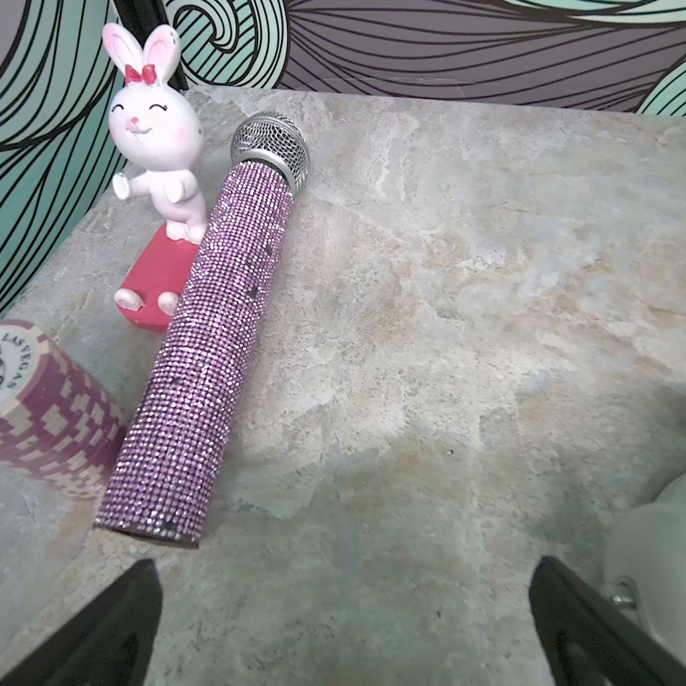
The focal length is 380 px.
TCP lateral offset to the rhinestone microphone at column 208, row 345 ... 60 millimetres left
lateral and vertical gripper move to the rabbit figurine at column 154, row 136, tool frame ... 93 millimetres left, 91 millimetres up
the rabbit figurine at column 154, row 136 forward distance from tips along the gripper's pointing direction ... 149 millimetres
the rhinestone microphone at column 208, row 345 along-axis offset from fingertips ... 90 millimetres
